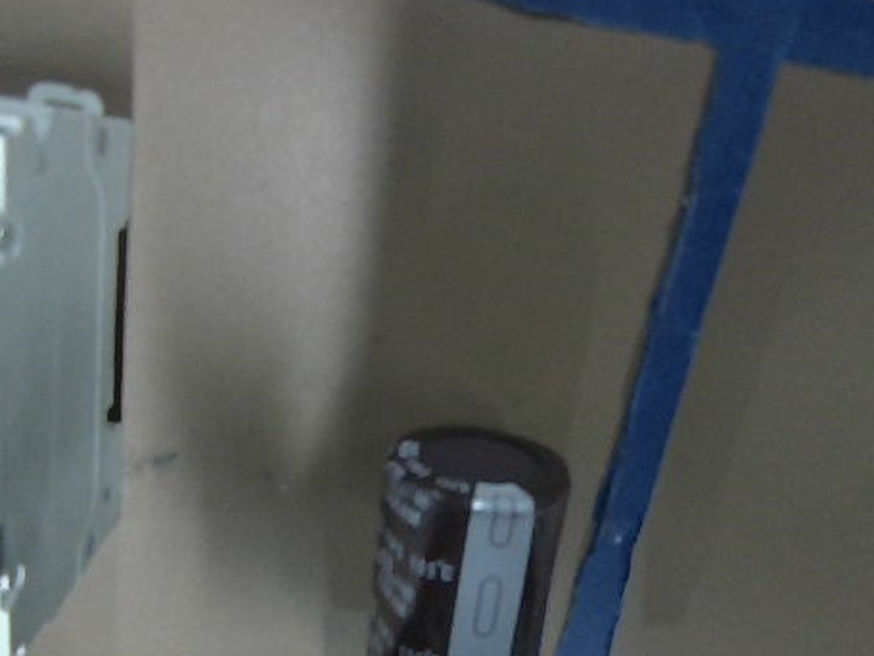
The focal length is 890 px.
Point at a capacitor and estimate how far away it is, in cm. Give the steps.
Location: (476, 499)
Endpoints: (375, 592), (543, 611)
Apparent size = √((543 - 375)² + (611 - 592)²) = 169 px
True size ≈ 2.7 cm
Distance from the camera = focal length × true size / apparent size = 890 × 2.7 / 169 = 14.2 cm
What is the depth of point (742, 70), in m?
0.136
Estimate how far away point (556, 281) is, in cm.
14.9
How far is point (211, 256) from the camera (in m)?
0.151
